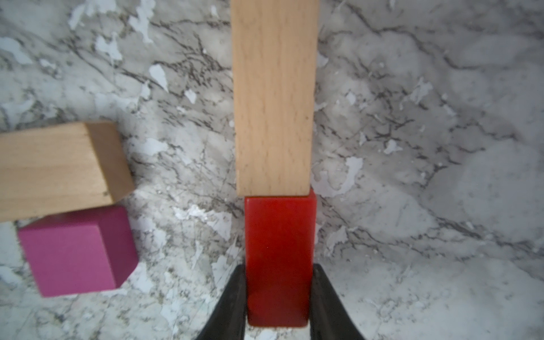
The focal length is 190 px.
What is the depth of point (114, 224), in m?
0.080
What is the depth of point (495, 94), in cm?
8.8
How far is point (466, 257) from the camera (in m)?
0.107
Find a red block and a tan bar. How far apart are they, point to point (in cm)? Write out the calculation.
Red block: at (280, 253), depth ≈ 8.0 cm
Tan bar: at (275, 97), depth ≈ 6.8 cm
Difference in the image plane ≈ 5.7 cm
Depth difference = 8.0 - 6.8 = 1.2 cm
Total distance = √(difference in the image plane² + depth difference²) = √(5.7² + 1.2²) = 5.8 cm
